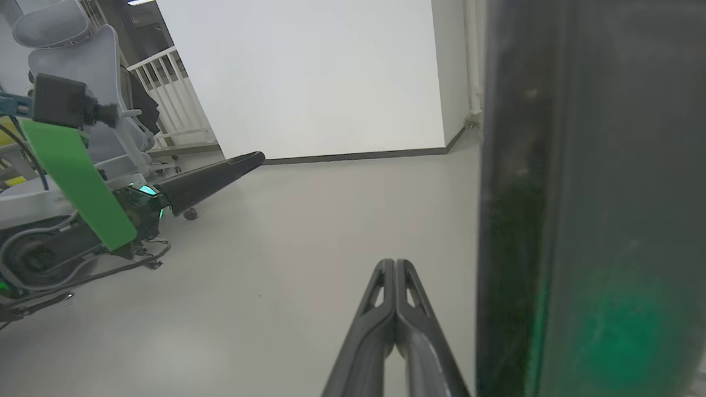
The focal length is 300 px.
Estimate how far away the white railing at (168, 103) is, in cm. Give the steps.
Real size ≈ 78.1 cm
Opposite edges: (149, 57), (186, 144)
Apparent size = √((186 - 149)² + (144 - 57)²) = 95 px
Depth = focal length · real size / apparent size = 300 · 78.1 / 95 = 246.6 cm
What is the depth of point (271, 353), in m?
0.622
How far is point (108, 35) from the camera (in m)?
1.081
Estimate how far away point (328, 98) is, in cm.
152.1
